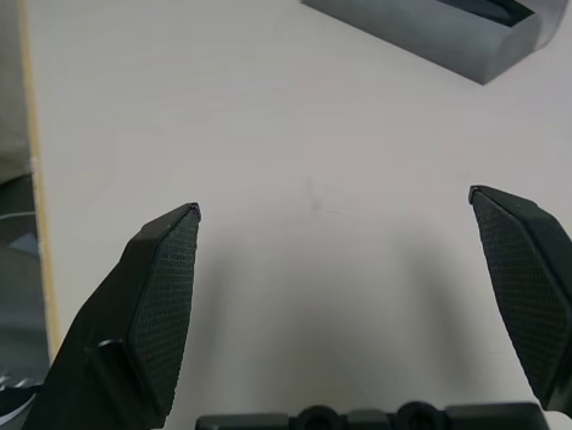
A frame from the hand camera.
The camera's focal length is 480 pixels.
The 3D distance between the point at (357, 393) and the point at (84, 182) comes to 0.153 metres.
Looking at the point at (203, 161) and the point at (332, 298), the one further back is the point at (203, 161).
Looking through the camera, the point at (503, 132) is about 0.254 metres away.
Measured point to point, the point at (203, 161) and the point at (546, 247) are 0.175 metres apart.
